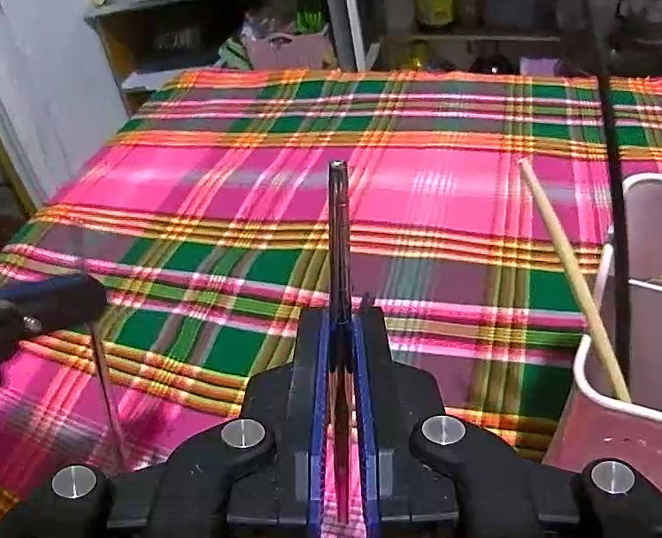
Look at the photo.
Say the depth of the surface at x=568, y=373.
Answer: 30 cm
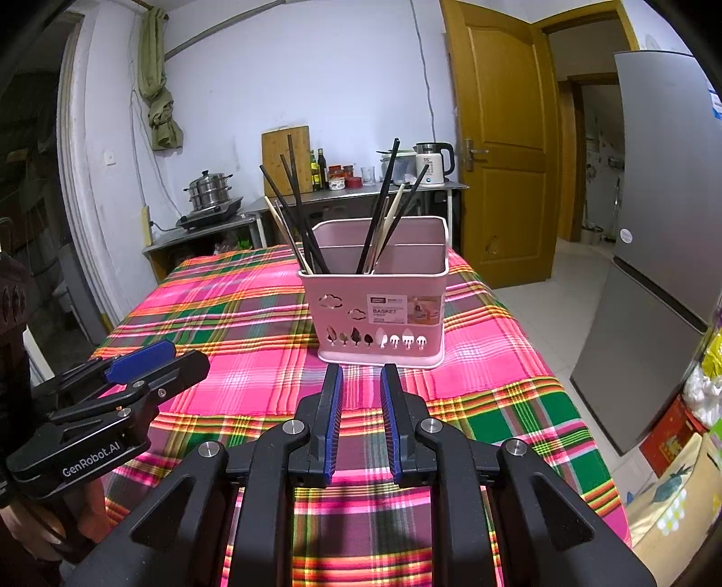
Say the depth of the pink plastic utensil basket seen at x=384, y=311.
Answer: 27 cm
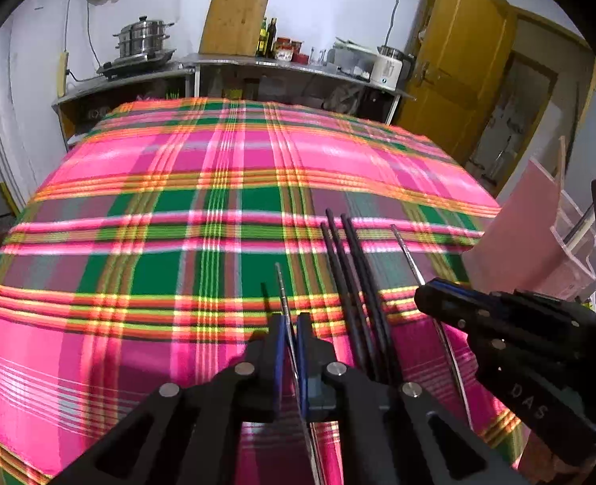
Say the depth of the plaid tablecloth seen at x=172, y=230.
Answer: 17 cm
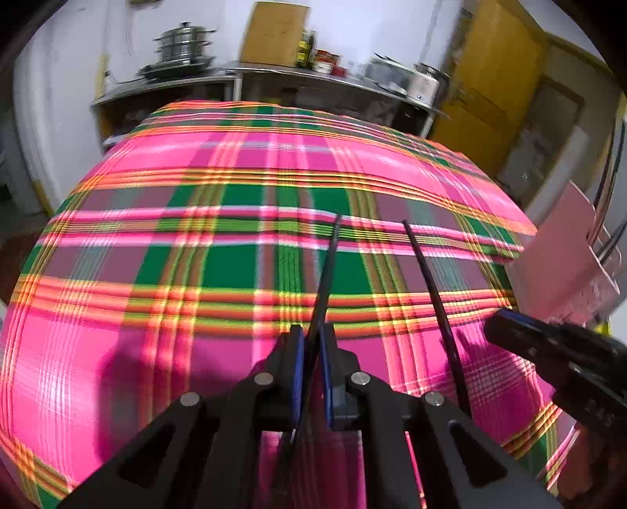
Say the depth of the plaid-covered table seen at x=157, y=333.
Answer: 11 cm
